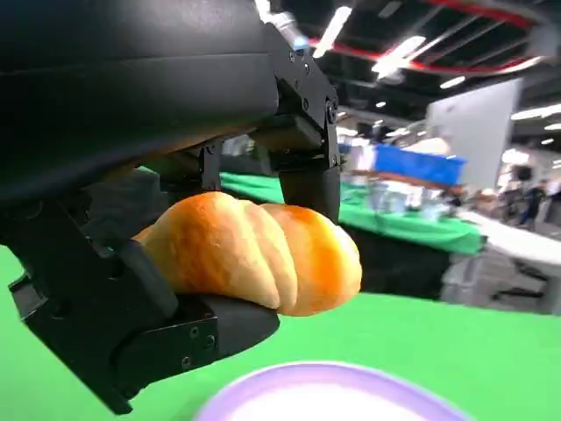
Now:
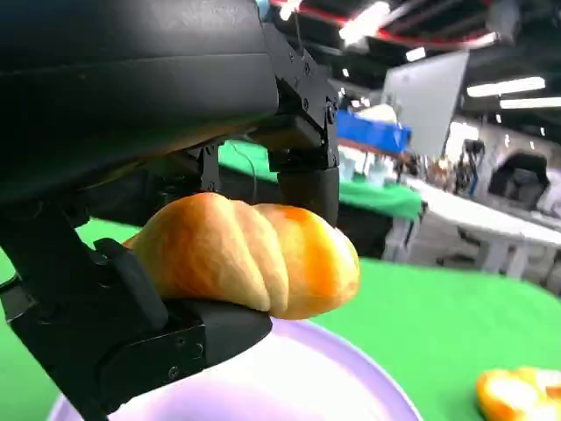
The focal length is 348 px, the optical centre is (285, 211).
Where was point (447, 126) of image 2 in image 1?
[500, 155]
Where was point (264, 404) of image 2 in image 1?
out of view
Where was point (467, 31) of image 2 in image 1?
[507, 57]
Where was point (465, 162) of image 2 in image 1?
[514, 190]
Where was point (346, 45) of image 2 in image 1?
[380, 78]
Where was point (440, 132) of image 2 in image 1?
[492, 162]
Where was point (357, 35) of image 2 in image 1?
[391, 68]
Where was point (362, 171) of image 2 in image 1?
[415, 206]
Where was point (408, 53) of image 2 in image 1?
[445, 83]
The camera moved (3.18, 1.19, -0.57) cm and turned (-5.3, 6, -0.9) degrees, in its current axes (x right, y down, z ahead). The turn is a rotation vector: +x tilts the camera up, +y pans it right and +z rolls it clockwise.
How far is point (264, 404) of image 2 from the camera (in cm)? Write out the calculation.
Same point in image 1: out of view, so can't triangulate
Depth ≈ 21.6 cm
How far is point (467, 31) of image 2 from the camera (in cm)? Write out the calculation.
Same point in image 1: (507, 57)
Lens distortion: small
Without the rotation = (507, 57) rotated by (5.3, -6, 0.9) degrees = (470, 31)
Shift in x = 470 - 467 = 3 px, too small to triangulate
Depth ≈ 436.9 cm
